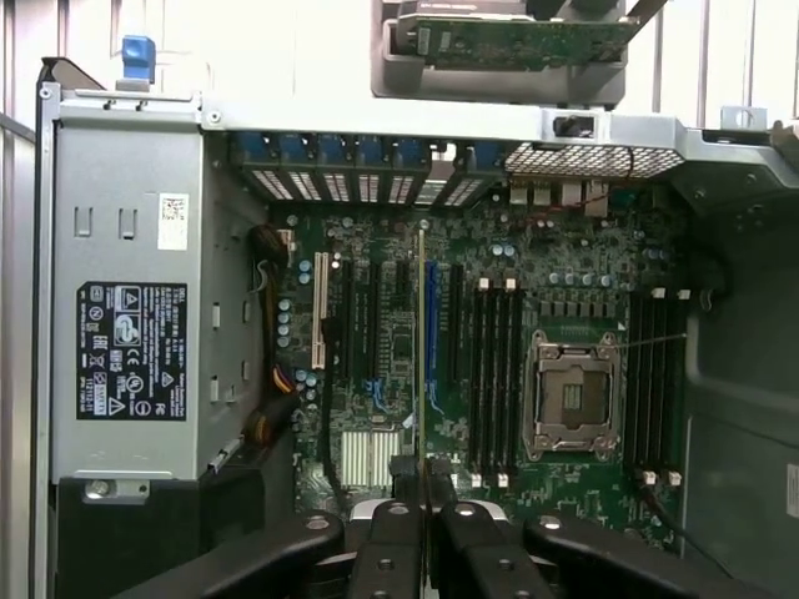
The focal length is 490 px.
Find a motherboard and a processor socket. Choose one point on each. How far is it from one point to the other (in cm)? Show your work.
Motherboard: pixel (508, 343), depth ~ 38.1 cm
Processor socket: pixel (572, 386), depth ~ 38.4 cm
Difference across the image ~ 6.1 cm
Depth difference = 38.4 - 38.1 = 0.3 cm
Distance = sqrt(difference across the image**2 + depth difference**2) = sqrt(6.1**2 + 0.3**2) = 6.1 cm
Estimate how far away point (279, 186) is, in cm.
31.8
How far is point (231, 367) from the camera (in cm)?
28.7
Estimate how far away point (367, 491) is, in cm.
37.4
